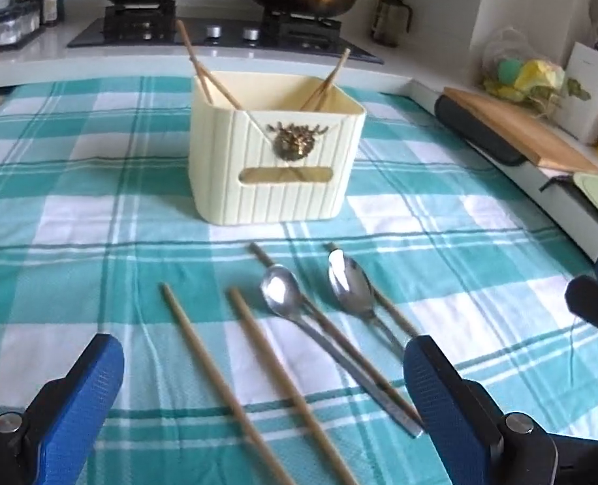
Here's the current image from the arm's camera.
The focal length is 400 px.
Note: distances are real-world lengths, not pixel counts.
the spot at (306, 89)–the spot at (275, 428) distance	376 mm
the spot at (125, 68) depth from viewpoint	684 mm
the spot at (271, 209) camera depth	414 mm
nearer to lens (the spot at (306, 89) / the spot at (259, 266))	The spot at (259, 266)
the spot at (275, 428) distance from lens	248 mm
